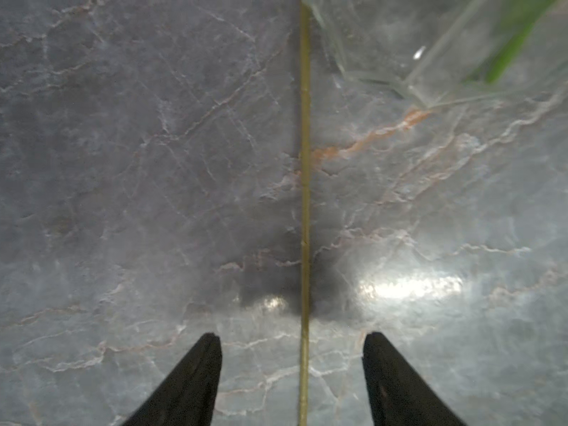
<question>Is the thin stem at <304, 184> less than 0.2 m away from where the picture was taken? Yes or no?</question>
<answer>yes</answer>
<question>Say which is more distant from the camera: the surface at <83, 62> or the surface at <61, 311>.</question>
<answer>surface at <61, 311></answer>
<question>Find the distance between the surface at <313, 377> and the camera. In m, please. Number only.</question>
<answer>0.13</answer>
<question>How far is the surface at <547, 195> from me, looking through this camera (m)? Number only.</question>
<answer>0.11</answer>
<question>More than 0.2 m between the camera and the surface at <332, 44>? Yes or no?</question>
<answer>no</answer>
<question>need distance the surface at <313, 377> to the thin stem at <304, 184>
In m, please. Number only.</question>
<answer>0.10</answer>
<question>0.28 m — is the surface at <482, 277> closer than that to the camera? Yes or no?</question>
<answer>yes</answer>
